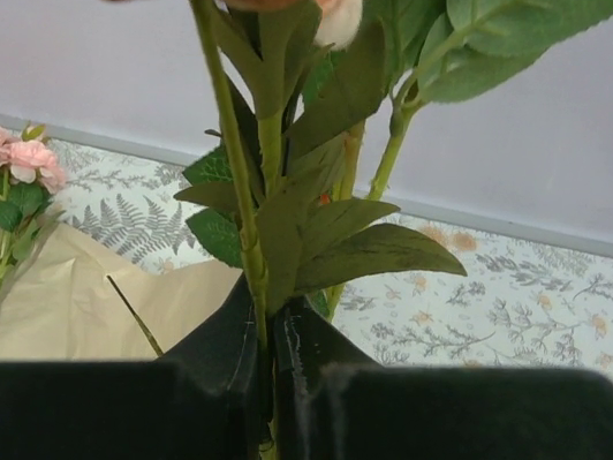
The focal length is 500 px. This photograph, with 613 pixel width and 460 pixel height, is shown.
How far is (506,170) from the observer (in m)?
0.60

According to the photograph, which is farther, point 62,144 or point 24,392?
point 62,144

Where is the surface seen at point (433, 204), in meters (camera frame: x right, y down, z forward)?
(0.159, -0.032, 0.641)

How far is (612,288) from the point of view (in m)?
0.59

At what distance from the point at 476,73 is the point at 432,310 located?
1.396ft

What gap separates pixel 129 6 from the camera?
1.640 feet

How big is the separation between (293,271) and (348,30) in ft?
0.19

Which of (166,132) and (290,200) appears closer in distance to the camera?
(290,200)

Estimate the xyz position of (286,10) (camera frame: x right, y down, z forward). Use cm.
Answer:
(-0.4, -4.1, 9.2)

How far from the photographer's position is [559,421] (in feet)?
0.11

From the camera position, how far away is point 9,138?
1.720ft

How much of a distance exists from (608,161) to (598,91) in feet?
0.32

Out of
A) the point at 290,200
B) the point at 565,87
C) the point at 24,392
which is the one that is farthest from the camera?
the point at 565,87

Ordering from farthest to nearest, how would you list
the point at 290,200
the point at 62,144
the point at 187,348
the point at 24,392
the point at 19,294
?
the point at 62,144 > the point at 19,294 > the point at 290,200 > the point at 187,348 > the point at 24,392

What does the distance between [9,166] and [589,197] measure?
2.167ft

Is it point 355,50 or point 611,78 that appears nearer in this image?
point 355,50

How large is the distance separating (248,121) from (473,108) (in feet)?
1.59

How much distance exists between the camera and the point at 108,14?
51.1 centimetres

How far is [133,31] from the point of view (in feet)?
1.71

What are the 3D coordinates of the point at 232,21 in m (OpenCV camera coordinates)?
(-0.014, -0.040, 0.094)

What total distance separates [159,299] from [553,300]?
0.42 m

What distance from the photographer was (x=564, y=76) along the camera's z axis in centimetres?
50.1

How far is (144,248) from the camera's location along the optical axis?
52.8cm
